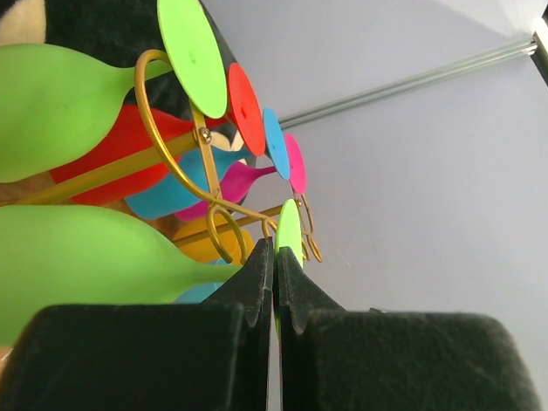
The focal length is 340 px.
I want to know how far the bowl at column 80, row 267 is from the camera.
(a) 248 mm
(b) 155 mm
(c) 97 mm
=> (b) 155 mm
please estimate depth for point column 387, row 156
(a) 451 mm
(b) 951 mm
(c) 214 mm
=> (b) 951 mm
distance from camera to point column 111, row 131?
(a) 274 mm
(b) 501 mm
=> (a) 274 mm
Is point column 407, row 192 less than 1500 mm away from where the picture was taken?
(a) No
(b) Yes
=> (b) Yes
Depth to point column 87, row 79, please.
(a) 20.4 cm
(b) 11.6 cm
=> (a) 20.4 cm
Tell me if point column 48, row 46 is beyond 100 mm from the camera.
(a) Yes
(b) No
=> (a) Yes
